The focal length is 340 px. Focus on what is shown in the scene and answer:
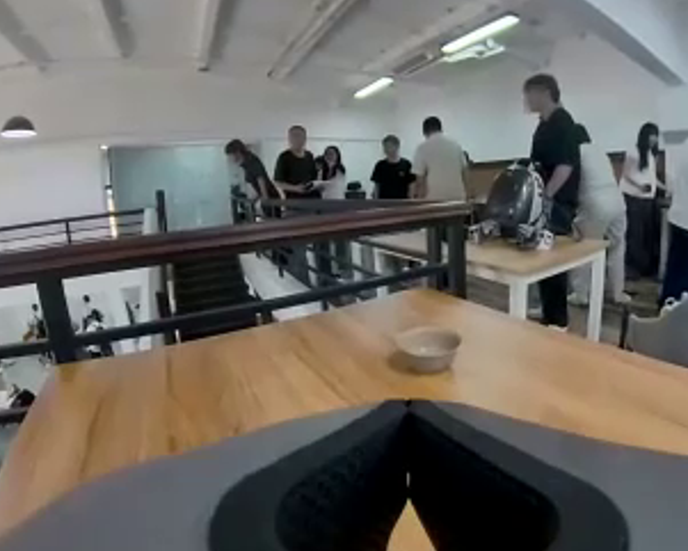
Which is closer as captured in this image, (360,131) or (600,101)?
(600,101)

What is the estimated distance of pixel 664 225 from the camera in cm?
253.4

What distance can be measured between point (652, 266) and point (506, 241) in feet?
8.025

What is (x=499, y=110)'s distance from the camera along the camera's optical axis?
181.25 inches

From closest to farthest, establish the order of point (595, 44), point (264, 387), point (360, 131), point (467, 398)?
point (467, 398), point (264, 387), point (595, 44), point (360, 131)

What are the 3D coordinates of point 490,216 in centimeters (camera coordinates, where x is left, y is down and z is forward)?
(-83.6, -33.4, 183.2)

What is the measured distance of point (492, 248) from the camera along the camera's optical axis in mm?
1590

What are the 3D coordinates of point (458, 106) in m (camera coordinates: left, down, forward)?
(-1.948, -2.952, 5.302)

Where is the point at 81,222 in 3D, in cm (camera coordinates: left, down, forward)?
(467.7, -79.4, 543.7)

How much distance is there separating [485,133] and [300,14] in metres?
3.379

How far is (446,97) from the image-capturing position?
547.7cm

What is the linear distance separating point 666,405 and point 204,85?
6.786m

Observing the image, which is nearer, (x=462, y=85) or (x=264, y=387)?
(x=264, y=387)

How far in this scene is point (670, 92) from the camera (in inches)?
94.25

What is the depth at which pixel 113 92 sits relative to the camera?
486.7cm

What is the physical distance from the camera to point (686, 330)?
697mm

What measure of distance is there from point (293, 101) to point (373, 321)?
6189mm

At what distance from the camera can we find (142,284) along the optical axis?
393.3cm

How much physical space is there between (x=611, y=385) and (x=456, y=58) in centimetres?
464.7

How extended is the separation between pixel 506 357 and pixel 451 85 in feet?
20.173

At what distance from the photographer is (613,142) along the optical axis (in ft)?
10.507

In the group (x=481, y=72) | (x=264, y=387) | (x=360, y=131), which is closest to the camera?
(x=264, y=387)

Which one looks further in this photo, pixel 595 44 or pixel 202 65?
pixel 202 65
